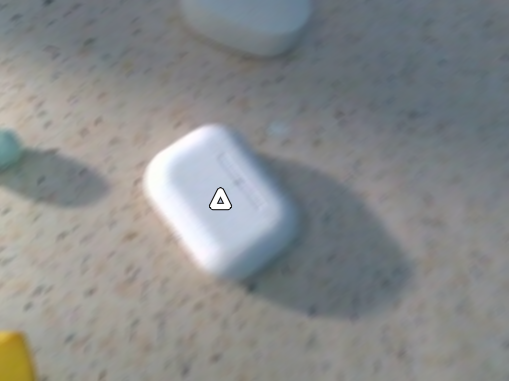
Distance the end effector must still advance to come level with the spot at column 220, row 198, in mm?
100
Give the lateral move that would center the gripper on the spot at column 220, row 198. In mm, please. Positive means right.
-24
